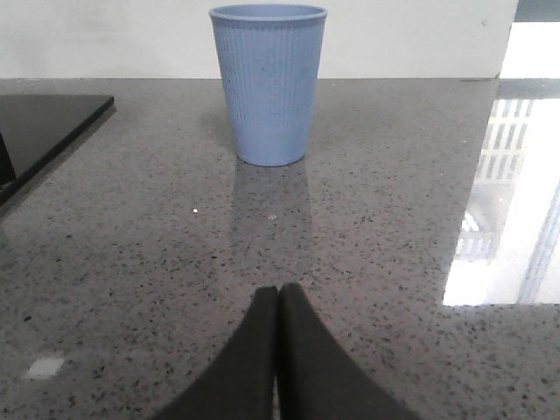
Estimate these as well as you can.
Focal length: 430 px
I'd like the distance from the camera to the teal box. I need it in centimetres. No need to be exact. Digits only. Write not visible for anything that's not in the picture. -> not visible
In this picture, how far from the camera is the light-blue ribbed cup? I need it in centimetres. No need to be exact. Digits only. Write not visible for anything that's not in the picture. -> 29
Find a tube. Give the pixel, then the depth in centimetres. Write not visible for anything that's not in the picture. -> not visible
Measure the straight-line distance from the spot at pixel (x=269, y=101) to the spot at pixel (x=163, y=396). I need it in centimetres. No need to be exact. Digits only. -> 20
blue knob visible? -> no
